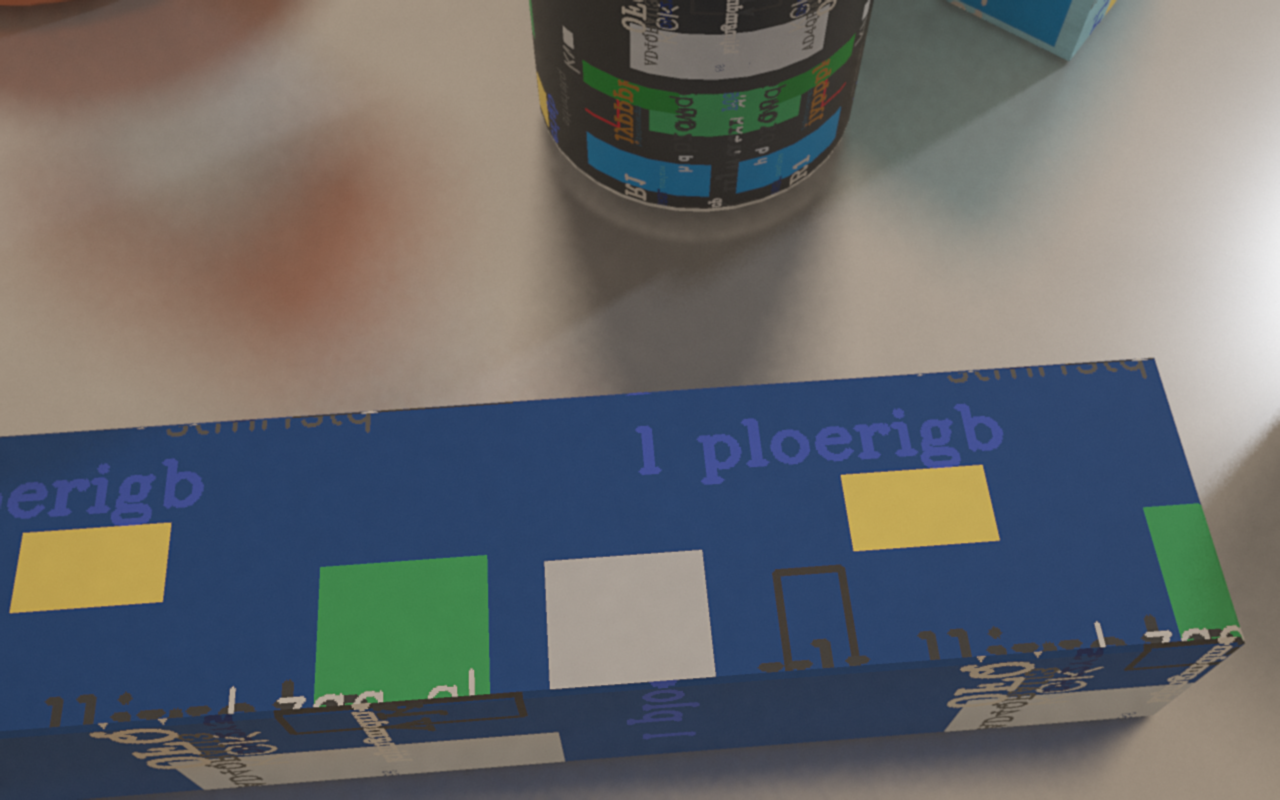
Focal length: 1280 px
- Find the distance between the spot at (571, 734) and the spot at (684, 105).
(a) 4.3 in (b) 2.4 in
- a
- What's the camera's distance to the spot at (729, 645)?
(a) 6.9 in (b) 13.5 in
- a
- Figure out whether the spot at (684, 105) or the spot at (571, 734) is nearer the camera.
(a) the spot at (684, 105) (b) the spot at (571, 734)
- b
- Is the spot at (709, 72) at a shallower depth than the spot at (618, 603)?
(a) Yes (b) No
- b
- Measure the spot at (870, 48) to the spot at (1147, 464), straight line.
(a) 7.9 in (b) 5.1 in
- b
